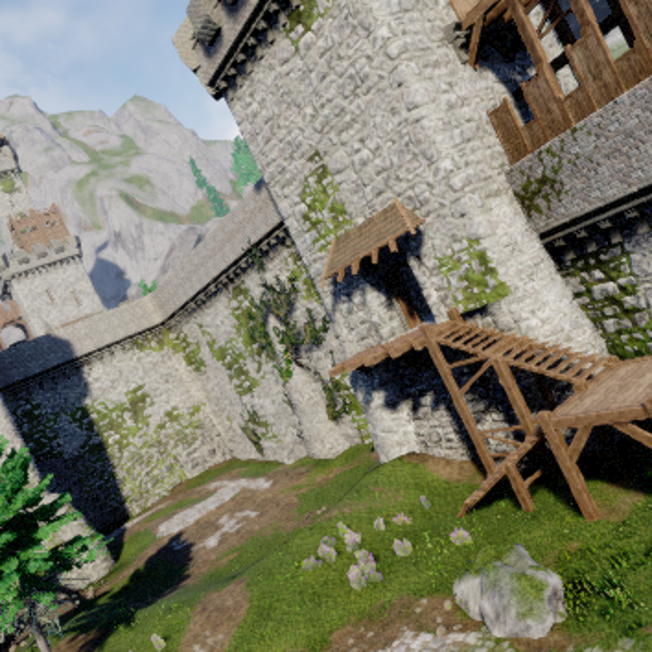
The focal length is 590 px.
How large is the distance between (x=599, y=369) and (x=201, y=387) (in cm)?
3567

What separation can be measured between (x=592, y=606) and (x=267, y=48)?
2280 centimetres

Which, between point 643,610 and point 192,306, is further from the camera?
point 192,306

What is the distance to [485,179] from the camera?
21321mm

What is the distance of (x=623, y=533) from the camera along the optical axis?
51.3 feet

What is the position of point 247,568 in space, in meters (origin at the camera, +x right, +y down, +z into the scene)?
(-3.34, 10.22, 24.07)

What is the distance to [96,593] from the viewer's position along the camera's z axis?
1182 inches

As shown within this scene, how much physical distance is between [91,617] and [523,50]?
30.8 meters

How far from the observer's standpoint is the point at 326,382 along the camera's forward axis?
117ft

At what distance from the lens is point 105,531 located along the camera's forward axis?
41781mm

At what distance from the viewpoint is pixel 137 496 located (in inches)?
1744

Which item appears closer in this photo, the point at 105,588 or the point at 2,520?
the point at 2,520

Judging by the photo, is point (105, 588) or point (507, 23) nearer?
point (507, 23)

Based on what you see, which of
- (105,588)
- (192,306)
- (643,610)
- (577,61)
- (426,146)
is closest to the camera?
(643,610)

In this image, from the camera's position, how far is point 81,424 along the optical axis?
4428 cm

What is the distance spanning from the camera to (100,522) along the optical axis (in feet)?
138

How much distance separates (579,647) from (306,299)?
2419 centimetres

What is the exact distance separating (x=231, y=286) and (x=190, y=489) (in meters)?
16.2

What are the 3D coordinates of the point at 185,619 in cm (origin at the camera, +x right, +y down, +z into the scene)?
(-513, 1065, 2042)

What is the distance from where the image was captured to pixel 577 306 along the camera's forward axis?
67.8 ft

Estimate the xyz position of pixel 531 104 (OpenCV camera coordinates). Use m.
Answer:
(6.69, -7.27, 20.54)

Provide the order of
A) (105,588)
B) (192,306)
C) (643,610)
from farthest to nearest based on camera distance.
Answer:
(192,306) → (105,588) → (643,610)

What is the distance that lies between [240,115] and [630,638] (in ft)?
81.1
